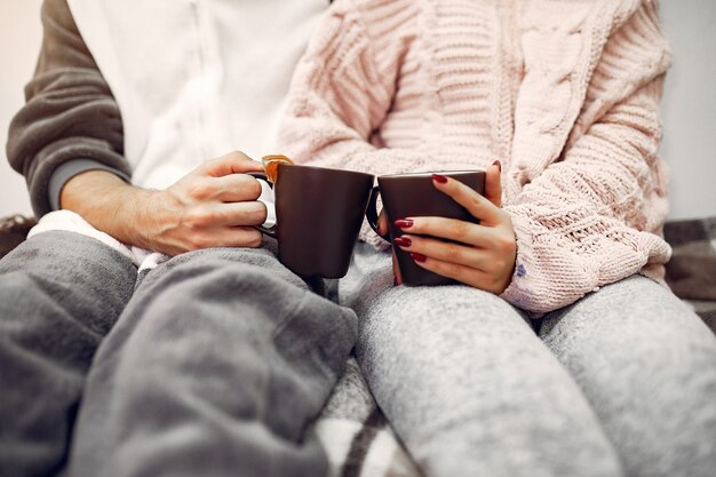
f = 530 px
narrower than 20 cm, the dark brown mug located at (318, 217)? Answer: Yes
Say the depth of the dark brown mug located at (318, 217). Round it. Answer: 48 cm
